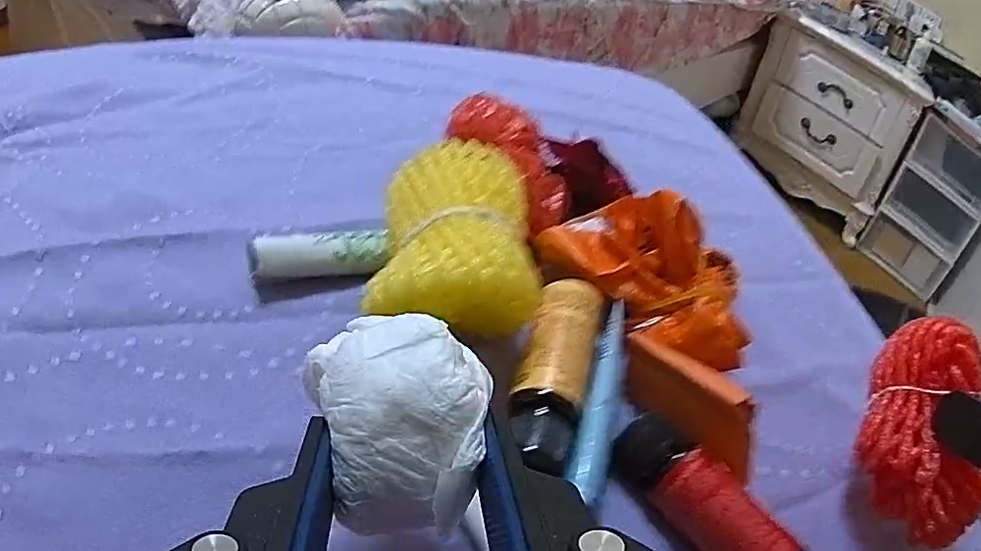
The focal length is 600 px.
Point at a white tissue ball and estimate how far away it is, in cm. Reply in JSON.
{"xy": [399, 394], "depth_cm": 10.6}
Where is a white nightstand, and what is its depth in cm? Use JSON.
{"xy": [830, 115], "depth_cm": 137.3}
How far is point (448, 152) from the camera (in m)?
0.202
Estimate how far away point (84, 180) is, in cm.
25.3
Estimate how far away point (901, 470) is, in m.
0.138
